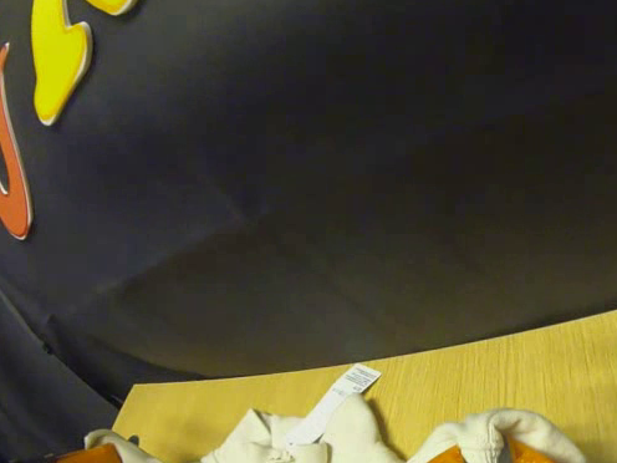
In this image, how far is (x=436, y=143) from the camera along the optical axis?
0.19 metres

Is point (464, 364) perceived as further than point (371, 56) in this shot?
Yes

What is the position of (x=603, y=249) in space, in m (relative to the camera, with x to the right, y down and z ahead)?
(0.173, 0.009, 0.190)

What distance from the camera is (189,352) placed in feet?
1.56

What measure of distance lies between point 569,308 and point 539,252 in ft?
0.22

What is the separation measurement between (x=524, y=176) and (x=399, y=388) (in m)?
0.22

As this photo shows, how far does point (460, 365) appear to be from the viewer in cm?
27.3

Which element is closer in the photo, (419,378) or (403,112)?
(403,112)

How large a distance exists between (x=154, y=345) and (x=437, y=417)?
15.08 inches

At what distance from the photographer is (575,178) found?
0.564ft

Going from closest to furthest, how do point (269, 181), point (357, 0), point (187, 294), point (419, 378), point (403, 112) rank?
point (357, 0), point (403, 112), point (269, 181), point (419, 378), point (187, 294)

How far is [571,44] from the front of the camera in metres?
0.13

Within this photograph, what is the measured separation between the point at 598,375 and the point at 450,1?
10.18 inches

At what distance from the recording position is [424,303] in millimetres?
275

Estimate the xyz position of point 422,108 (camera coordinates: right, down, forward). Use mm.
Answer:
(51, -69, 184)

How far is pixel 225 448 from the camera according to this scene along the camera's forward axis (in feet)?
1.10

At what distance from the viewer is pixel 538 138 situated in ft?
0.55

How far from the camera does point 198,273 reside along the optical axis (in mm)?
351

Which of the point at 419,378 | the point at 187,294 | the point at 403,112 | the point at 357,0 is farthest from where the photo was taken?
the point at 187,294

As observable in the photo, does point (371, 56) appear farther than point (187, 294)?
No

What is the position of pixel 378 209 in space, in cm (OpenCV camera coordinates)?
(4.1, -1.4, 23.5)

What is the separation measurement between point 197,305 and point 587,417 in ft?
1.16

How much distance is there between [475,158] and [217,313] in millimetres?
294
